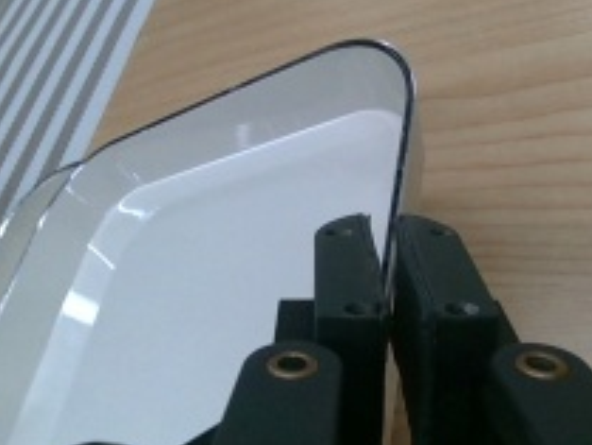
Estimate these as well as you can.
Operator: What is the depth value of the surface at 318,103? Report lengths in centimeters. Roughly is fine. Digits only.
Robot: 19
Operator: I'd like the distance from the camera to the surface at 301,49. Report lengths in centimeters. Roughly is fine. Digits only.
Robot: 25
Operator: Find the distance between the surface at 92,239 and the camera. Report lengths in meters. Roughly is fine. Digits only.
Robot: 0.22
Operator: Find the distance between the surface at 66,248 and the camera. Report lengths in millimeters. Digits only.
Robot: 214
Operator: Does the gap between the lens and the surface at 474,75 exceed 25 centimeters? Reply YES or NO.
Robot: NO
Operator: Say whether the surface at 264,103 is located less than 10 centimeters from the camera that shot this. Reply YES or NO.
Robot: NO
